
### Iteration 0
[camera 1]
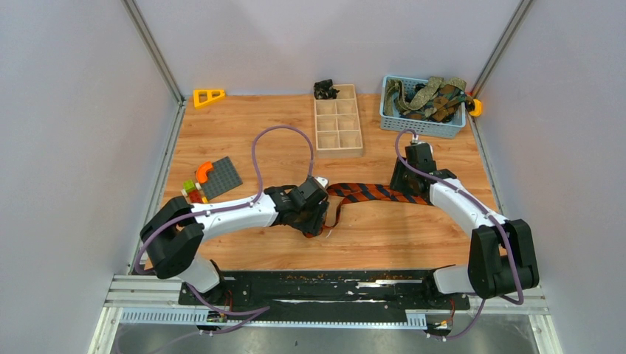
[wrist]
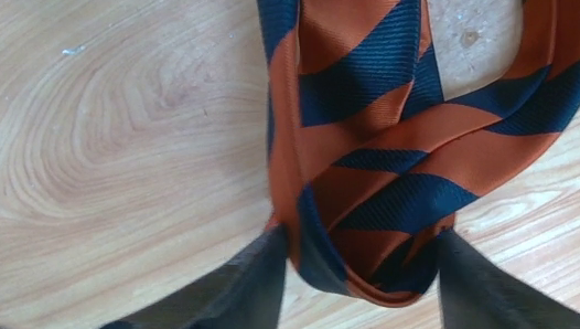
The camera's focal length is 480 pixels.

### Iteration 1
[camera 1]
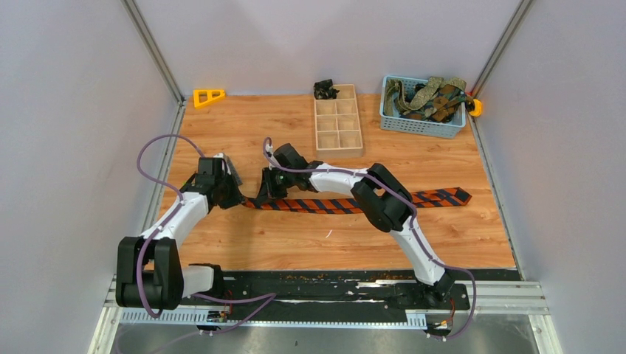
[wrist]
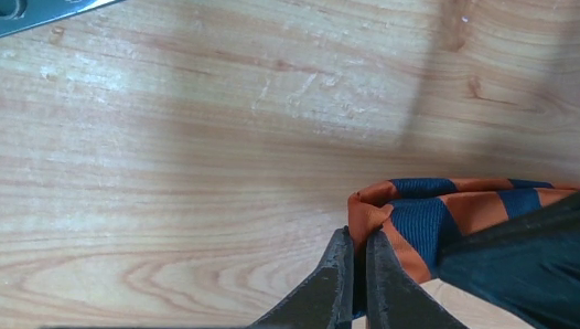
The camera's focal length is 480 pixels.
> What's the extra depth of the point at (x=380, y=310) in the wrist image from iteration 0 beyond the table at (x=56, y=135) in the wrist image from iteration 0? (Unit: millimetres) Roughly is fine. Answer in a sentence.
The point at (x=380, y=310) in the wrist image from iteration 0 is farther by 28 mm.
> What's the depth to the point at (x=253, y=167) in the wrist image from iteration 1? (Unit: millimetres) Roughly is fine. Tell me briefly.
I'd say 174 mm.
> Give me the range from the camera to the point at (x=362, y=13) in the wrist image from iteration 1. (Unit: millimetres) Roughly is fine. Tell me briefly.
About 163 mm from the camera.
